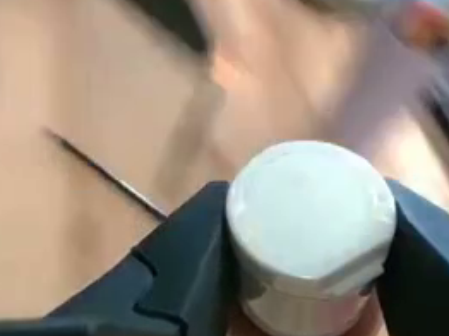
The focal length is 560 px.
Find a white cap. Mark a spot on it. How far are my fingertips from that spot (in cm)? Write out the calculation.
Where the fingertips would meet: pixel (313, 207), depth ≈ 10.9 cm
White cap: pixel (309, 204), depth ≈ 8.7 cm
Forward = object depth - fingertip depth = 8.7 - 10.9 = -2.2 cm
Right of the fingertips ≈ -0.3 cm
Down from the fingertips ≈ -0.4 cm
Straight-line distance = sqrt(forward^2 + right^2 + down^2) = sqrt((-2.2)^2 + (-0.3)^2 + (-0.4)^2) = 2.3 cm
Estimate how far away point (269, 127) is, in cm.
48.7
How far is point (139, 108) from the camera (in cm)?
45.7
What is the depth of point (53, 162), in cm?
40.1
